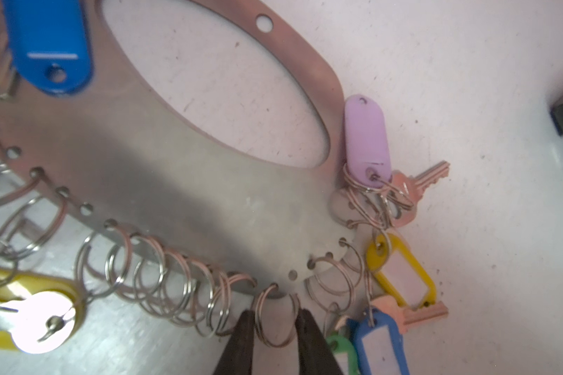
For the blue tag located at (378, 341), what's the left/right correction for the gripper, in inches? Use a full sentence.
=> The left-right offset of the blue tag located at (378, 341) with respect to the end effector is 2.0 in right.
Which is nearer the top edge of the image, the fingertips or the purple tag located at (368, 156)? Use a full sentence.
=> The purple tag located at (368, 156) is closer to the top edge than the fingertips.
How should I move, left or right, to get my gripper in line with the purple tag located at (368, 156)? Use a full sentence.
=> With the gripper as reference, the purple tag located at (368, 156) sits to the right.
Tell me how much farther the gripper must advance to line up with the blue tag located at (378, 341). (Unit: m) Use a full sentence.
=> The axial distance from the jaws to the blue tag located at (378, 341) is 0.008 m.
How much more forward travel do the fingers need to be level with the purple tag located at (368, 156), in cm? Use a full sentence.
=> Moving straight along its axis, the tool tip reaches the level of the purple tag located at (368, 156) after 4.9 cm.
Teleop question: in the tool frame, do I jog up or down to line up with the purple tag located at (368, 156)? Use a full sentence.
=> In the tool frame, pointing straight at the purple tag located at (368, 156) requires the gripper to move up.
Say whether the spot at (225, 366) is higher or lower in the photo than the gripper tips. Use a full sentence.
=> The spot at (225, 366) is lower in the photo.
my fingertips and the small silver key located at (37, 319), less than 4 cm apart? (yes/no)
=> no
